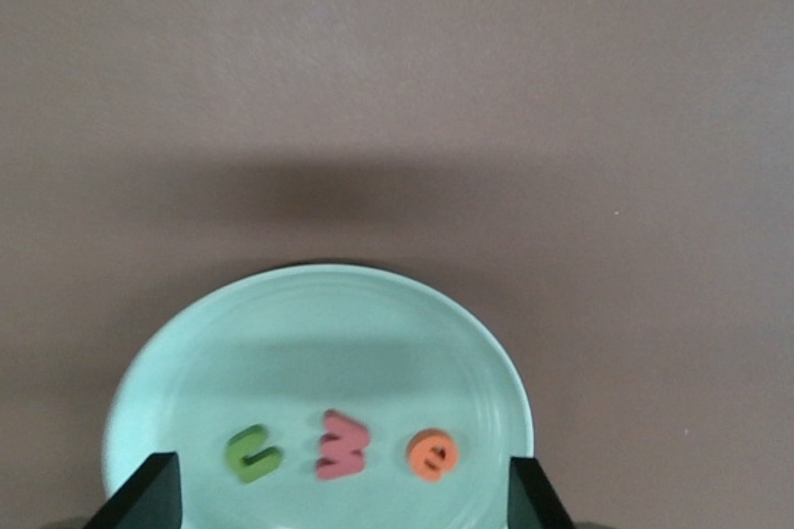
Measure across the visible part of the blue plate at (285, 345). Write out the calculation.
Real size ≈ 19.5 cm
Edge pixels: (105, 436), (532, 436)
Size in the image = 532 - 105 = 427 px
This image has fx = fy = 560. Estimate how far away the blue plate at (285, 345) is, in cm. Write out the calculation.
Distance from the camera = focal length × real size / size in the image = 560 × 19.5 / 427 = 25.6 cm
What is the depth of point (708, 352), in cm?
29.2
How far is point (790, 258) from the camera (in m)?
0.283
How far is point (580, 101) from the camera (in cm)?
25.4
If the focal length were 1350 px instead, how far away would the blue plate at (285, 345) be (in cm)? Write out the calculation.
Distance from the camera = focal length × real size / size in the image = 1350 × 19.5 / 427 = 61.7 cm
